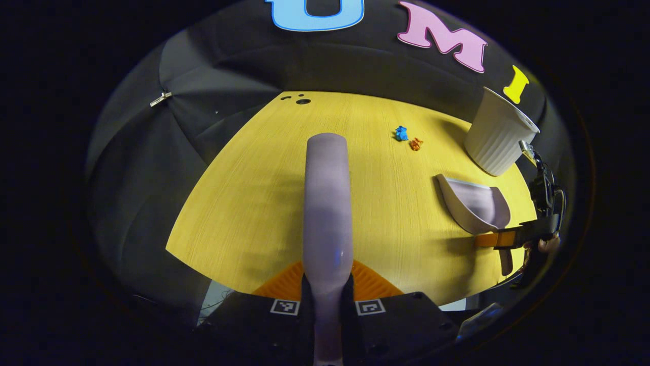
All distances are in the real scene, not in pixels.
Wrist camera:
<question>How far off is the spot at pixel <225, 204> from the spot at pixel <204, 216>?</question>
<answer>about 0.057 m</answer>
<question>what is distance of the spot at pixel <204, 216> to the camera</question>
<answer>about 0.241 m</answer>
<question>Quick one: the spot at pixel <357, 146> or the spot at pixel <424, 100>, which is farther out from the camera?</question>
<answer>the spot at pixel <424, 100></answer>
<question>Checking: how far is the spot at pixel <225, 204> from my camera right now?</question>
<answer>about 0.259 m</answer>
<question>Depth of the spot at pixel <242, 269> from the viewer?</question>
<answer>about 0.187 m</answer>
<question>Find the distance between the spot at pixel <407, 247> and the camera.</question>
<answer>about 0.211 m</answer>
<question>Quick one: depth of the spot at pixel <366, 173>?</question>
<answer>about 0.307 m</answer>
